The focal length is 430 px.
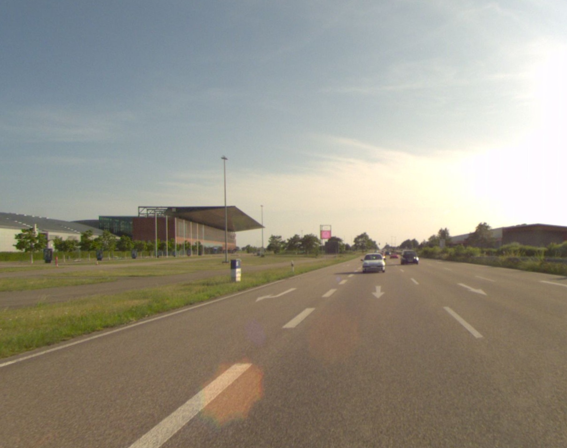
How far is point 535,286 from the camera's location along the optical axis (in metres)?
15.1

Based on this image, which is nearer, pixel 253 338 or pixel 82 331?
pixel 253 338

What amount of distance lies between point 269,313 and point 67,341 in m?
4.67

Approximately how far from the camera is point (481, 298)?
12.6 metres

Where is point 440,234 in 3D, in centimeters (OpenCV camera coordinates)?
(2700, 161, 6913)

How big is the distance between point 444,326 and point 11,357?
7.92m

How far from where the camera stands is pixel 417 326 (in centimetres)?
881

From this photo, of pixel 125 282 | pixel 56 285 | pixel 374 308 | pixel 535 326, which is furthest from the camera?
pixel 125 282

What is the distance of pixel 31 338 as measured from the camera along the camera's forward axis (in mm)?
9651

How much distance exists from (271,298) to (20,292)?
21.0 m

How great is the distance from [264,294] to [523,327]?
11.8m

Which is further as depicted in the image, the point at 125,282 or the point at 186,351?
the point at 125,282

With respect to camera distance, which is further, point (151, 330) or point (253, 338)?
point (151, 330)

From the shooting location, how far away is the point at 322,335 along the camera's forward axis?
854 cm

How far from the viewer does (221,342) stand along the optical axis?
8609 mm

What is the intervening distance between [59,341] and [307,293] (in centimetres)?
957

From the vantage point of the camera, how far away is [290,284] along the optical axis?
22.7 meters

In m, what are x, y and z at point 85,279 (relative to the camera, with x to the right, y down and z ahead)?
(-15.76, 4.83, 40.06)

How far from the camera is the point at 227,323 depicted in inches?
434

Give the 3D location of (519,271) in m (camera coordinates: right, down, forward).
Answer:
(14.21, 2.82, 23.25)

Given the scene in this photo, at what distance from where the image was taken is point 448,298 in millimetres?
13172

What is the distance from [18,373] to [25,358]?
1.06 meters

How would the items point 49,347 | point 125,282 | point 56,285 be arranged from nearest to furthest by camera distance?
point 49,347, point 56,285, point 125,282
